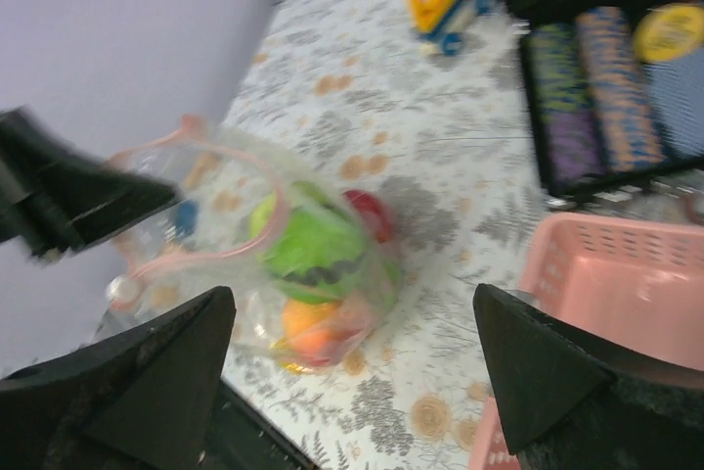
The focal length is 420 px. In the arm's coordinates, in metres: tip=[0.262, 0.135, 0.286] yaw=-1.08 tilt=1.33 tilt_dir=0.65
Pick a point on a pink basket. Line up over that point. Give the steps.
Pink basket: pixel (655, 284)
Where the gripper would land: (545, 367)
Error right in the image ≈ 0.093 m
Error up in the image ≈ 0.056 m
Image right, in the arm's axes = (cos(yaw), sin(yaw)) = (cos(-1.08), sin(-1.08)) = (0.471, -0.882)
Image up, in the arm's axes = (-sin(yaw), cos(yaw)) = (0.882, 0.471)
Move = error right × image right + error up × image up = 0.093 × (0.471, -0.882) + 0.056 × (0.882, 0.471) = (0.093, -0.056) m
Target = tip + move = (0.262, 0.135) + (0.093, -0.056) = (0.355, 0.079) m
Length of the move = √(0.093² + (-0.056)²) = 0.109 m
Lined up already (within 0.02 m)? 0.109 ≥ 0.02, so no
